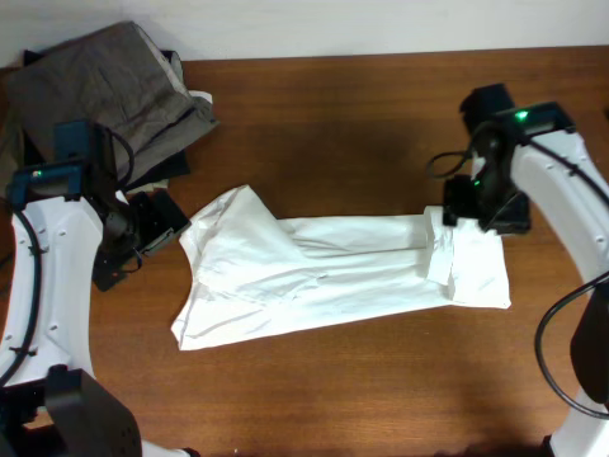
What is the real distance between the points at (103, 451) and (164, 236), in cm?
33.2
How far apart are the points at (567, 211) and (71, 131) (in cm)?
51.3
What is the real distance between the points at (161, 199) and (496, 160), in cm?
42.6
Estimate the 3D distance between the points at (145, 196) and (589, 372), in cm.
54.4
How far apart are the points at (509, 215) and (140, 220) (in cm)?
46.5
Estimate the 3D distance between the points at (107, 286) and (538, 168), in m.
0.53
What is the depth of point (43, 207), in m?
0.52
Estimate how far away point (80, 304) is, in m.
0.49
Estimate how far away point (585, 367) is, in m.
0.52
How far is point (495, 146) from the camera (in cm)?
60.7
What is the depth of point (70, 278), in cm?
48.0
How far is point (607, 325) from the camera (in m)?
0.46
